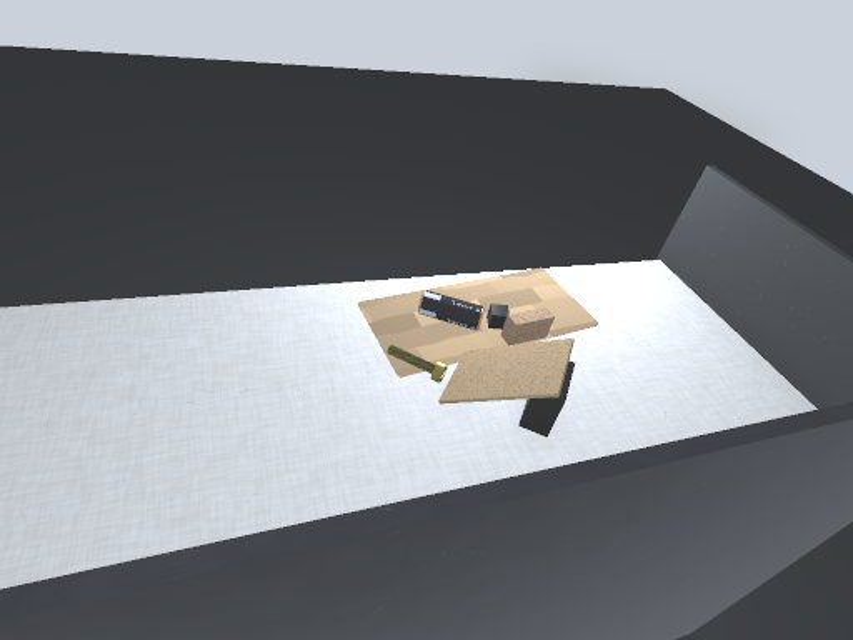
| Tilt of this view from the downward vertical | 49 degrees |
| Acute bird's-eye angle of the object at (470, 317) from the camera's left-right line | 15 degrees |
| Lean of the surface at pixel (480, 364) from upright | 55 degrees |
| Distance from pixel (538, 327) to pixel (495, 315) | 9 centimeters |
